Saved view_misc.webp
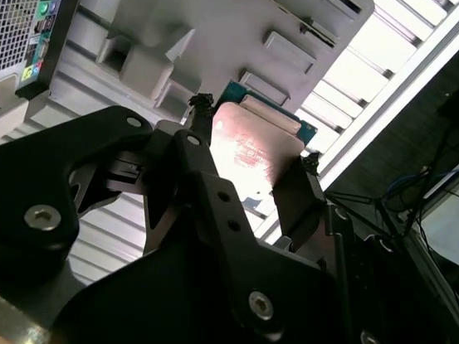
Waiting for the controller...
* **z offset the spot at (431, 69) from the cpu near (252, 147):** 205 mm.
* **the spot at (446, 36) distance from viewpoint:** 334 mm.
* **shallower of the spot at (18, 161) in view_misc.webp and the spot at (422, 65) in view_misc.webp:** The spot at (18, 161) in view_misc.webp.
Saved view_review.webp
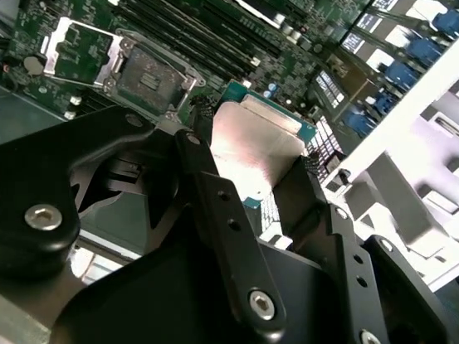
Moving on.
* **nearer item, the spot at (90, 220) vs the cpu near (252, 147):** The cpu near (252, 147).
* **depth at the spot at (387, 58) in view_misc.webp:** 348 mm.
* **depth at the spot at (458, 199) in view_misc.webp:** 1271 mm.
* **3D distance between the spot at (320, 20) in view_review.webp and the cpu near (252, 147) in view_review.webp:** 229 mm.
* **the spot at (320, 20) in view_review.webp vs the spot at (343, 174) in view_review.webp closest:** The spot at (343, 174) in view_review.webp.
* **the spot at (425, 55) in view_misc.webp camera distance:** 344 mm.
